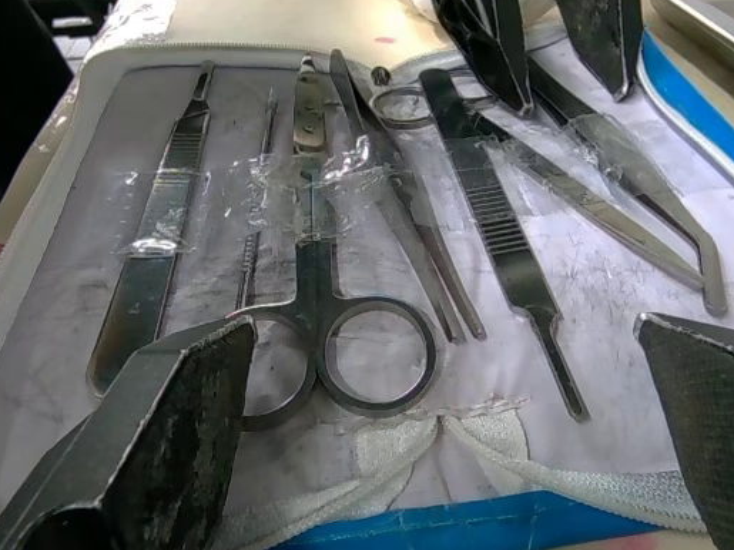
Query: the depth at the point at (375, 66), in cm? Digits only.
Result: 19.1
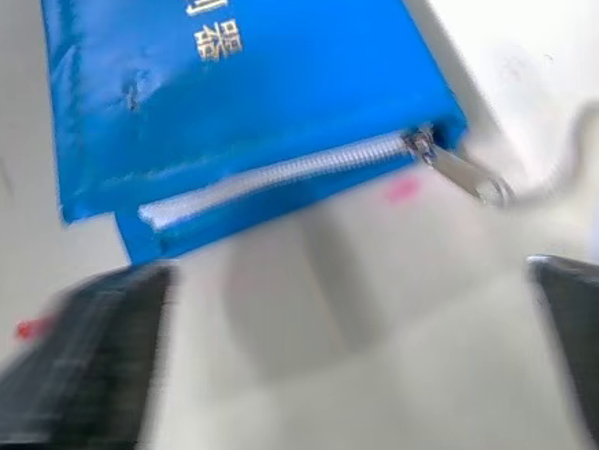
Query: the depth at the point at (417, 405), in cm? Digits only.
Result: 10.9
